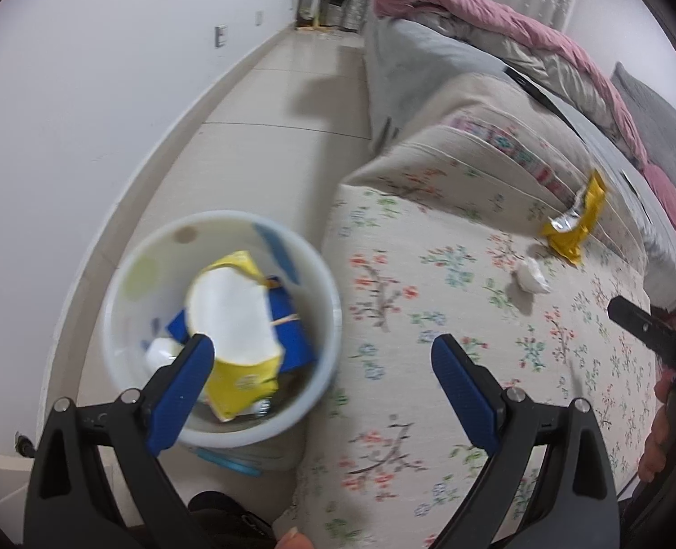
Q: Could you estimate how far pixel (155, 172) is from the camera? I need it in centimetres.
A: 57cm
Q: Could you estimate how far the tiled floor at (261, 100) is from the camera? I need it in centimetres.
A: 88cm
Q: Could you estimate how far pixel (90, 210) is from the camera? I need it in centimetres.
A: 37cm
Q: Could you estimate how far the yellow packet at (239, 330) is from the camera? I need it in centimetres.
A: 18cm
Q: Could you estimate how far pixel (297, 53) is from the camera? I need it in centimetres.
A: 125cm
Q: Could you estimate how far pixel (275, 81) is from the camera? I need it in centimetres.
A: 98cm
